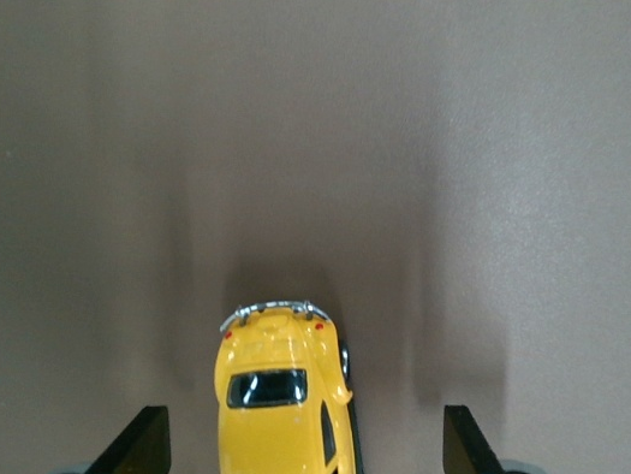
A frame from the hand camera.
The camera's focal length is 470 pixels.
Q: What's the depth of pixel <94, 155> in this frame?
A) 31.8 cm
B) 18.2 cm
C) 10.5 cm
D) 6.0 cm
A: B)
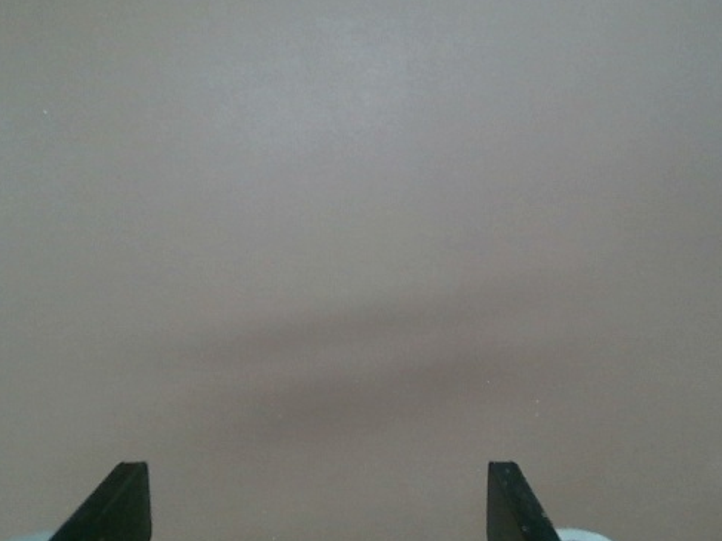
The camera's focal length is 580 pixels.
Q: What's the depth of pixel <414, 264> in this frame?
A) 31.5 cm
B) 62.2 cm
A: B)
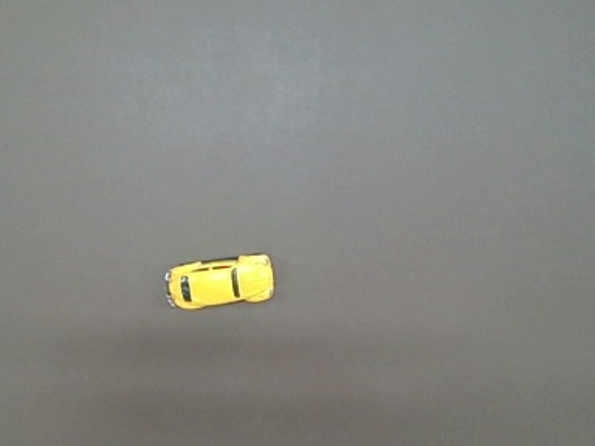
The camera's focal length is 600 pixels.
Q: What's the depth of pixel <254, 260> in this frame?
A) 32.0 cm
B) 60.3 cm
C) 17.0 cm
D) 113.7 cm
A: B)
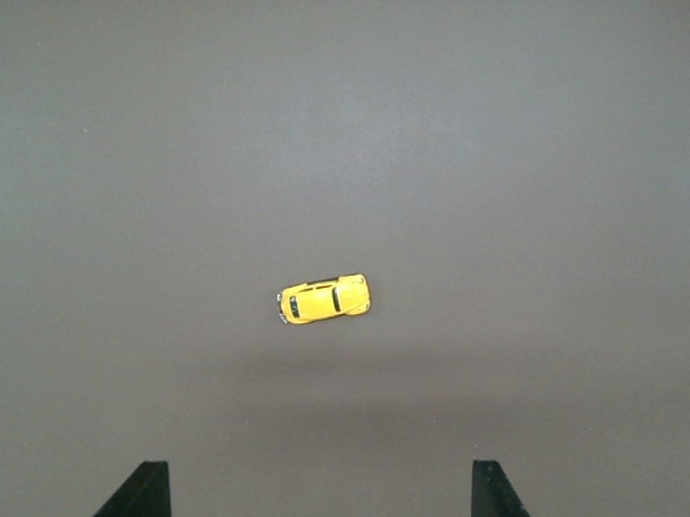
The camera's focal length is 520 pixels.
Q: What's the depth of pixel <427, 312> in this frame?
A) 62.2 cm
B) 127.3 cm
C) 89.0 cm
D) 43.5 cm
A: A)
